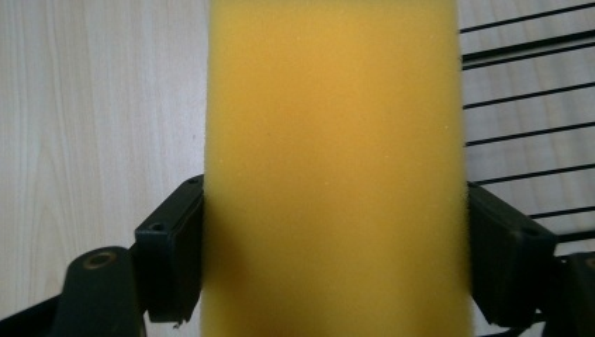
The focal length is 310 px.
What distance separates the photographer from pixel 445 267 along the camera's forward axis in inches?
2.98

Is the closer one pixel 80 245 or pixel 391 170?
pixel 391 170

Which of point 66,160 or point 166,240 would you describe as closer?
point 166,240

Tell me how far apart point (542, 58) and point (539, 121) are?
37 millimetres

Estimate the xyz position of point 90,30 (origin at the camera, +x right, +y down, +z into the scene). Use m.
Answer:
(-0.140, -0.094, 0.205)

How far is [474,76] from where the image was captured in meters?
0.173

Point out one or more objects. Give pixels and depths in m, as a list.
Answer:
- sponge (335, 169): 0.073 m

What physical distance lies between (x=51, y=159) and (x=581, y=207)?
310mm

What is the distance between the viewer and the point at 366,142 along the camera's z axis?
73 millimetres

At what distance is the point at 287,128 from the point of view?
0.242ft

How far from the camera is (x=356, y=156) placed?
0.238 ft

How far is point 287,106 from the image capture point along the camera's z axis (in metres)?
0.074

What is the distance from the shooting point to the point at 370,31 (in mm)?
73

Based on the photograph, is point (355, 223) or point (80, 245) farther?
point (80, 245)

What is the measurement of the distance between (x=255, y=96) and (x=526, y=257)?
0.070 meters

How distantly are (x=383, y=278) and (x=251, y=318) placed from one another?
0.034m

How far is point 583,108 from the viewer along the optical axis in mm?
164

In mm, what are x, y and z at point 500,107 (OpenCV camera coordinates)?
(112, -34, 169)
